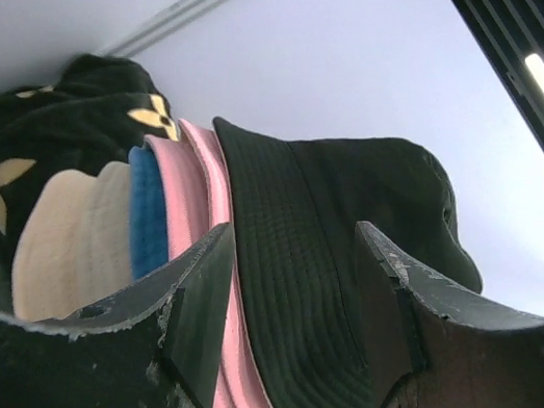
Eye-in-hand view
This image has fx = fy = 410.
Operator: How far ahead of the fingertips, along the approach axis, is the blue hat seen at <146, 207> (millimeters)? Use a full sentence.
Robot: Depth-wise, along the approach, the blue hat seen at <146, 207> lies in front of the fingers by 45 mm.
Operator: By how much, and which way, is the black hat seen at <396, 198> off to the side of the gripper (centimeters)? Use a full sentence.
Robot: To be in line with the black hat seen at <396, 198>, the fingertips should slide 6.3 cm right.
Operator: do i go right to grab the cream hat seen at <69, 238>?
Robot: No.
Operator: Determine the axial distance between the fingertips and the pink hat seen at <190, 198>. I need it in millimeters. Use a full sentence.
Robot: The axial distance from the jaws to the pink hat seen at <190, 198> is 45 mm.
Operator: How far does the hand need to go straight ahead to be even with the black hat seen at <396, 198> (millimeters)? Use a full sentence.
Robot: In the gripper's forward direction, the gap from the tips to the black hat seen at <396, 198> measures 68 mm.
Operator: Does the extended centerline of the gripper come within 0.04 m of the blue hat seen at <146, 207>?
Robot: No.
